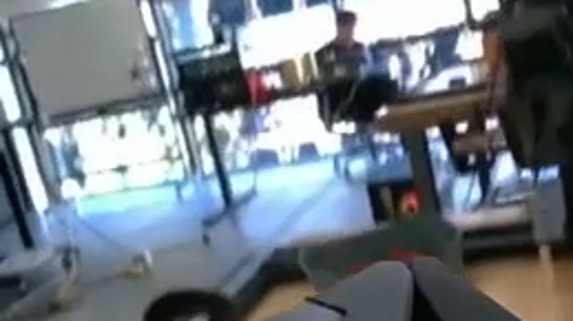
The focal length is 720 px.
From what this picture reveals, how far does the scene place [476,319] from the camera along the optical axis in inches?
3.15

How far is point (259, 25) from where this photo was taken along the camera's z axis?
4.686m

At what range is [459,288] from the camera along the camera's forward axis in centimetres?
9.0

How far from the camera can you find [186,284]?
11.738 feet

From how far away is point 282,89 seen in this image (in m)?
4.364

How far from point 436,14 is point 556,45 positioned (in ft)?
12.680

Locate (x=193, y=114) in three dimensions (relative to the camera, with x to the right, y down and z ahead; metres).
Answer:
(-0.594, -0.300, 4.704)

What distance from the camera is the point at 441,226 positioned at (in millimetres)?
730

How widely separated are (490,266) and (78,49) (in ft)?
15.025

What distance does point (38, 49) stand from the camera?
5.011 m

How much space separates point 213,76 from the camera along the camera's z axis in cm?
460.8

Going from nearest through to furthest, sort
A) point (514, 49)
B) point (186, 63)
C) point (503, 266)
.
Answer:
1. point (514, 49)
2. point (503, 266)
3. point (186, 63)

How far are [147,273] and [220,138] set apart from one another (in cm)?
118.5

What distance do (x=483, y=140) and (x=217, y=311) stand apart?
321 mm

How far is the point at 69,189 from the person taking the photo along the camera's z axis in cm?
506.5

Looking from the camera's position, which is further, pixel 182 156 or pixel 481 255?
pixel 182 156

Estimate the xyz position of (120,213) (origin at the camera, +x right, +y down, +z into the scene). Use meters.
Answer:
(-1.136, 0.367, 5.027)

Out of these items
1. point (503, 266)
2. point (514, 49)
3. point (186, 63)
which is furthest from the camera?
point (186, 63)

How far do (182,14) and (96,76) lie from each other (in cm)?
71.8

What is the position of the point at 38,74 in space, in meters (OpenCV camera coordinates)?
(-1.689, -0.590, 5.028)

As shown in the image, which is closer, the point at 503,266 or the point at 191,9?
the point at 503,266

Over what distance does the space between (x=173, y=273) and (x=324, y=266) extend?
315.3 centimetres
